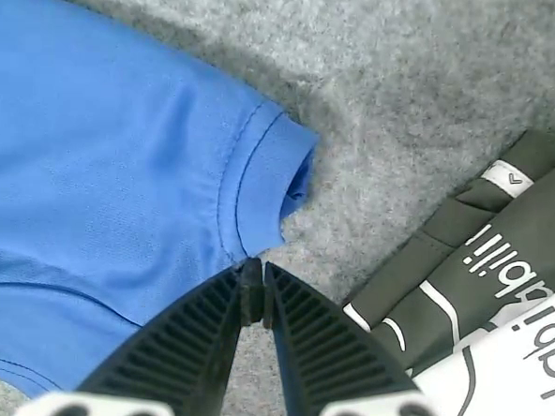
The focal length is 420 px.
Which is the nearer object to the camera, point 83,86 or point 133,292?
point 83,86

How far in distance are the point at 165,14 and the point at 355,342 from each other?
14.0cm

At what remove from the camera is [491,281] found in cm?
17.8

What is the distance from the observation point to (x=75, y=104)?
0.573 feet

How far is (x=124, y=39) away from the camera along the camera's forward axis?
162mm

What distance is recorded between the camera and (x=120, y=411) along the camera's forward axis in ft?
0.231

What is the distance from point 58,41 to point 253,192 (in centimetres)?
9.5

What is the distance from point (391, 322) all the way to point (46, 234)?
0.540 feet

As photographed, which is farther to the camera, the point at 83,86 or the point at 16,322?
the point at 16,322

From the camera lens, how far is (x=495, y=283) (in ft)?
0.583

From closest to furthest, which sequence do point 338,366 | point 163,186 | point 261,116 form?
point 338,366 → point 261,116 → point 163,186

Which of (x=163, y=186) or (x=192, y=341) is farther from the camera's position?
(x=163, y=186)

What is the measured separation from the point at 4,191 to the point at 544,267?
0.773 feet

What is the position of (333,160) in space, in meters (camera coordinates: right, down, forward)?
(0.025, -0.021, 0.189)

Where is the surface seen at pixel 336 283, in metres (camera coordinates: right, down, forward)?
(0.030, 0.038, 0.217)

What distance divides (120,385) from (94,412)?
0.43 inches

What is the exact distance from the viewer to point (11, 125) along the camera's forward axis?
0.594 ft

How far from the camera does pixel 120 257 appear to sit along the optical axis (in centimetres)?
20.7

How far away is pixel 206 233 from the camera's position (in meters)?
0.192

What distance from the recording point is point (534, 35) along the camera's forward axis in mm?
165

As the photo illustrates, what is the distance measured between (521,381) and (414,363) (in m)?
0.042

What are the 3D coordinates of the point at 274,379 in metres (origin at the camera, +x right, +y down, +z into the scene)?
(-0.002, 0.099, 0.246)

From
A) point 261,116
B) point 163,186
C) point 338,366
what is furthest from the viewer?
point 163,186
